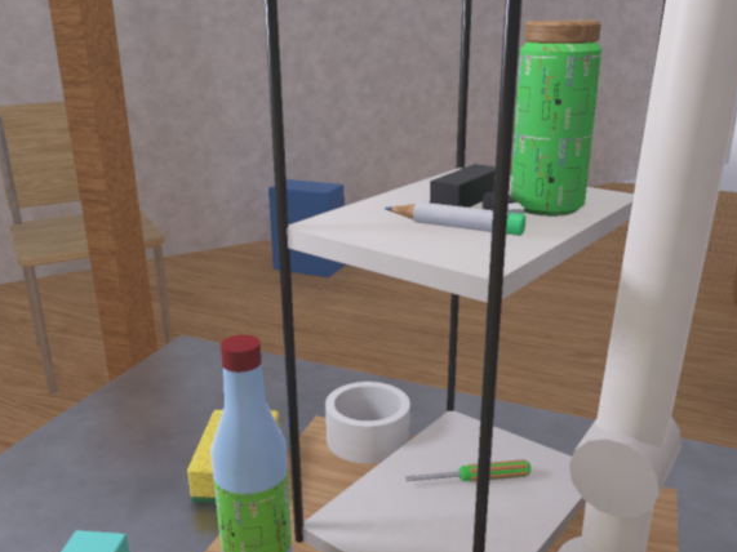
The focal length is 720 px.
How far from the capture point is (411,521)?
0.68 metres

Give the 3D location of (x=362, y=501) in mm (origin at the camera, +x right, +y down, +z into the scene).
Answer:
(-6, 220, 703)

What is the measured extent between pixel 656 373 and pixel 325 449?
41.6cm

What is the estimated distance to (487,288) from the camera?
0.46m

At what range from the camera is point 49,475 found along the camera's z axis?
769 millimetres

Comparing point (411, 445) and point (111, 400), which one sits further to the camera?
point (111, 400)

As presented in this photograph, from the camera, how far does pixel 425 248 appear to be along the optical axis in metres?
0.52

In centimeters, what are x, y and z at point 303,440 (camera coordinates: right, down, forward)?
(-7.4, 18.9, 82.8)

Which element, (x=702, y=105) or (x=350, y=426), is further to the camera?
(x=350, y=426)

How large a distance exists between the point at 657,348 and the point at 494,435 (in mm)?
344

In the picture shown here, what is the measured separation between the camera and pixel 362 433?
773 millimetres

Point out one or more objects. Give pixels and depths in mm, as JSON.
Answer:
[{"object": "jar", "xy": [555, 115], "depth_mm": 552}, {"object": "marker", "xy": [457, 217], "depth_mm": 549}]

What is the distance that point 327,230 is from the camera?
55.7cm

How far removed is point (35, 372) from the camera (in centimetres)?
241.5

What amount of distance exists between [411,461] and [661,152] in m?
0.43

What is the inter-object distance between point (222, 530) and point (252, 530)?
0.100 ft

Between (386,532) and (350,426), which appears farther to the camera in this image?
(350,426)

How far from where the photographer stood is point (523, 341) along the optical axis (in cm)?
261.2
